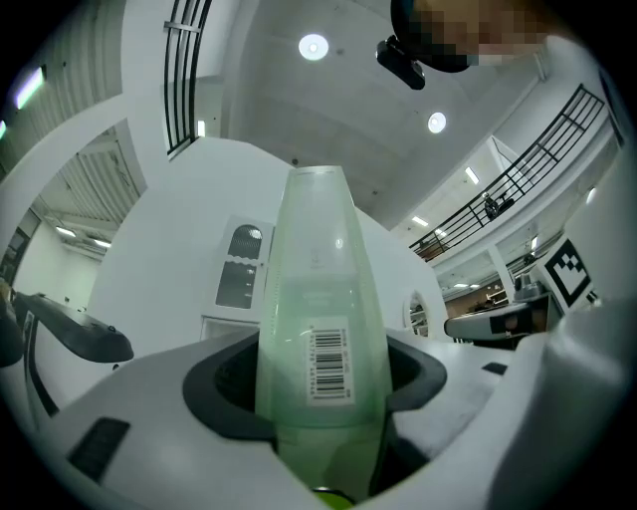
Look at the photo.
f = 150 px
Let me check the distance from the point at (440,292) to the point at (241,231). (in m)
About 2.815 m.
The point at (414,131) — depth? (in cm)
Depth: 315.6 cm.
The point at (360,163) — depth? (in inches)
Somewhere near 166.5 in.
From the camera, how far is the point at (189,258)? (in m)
Somewhere near 0.792 m.
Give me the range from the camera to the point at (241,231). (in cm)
Maybe 88.1 cm.
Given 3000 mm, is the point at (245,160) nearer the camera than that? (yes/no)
yes
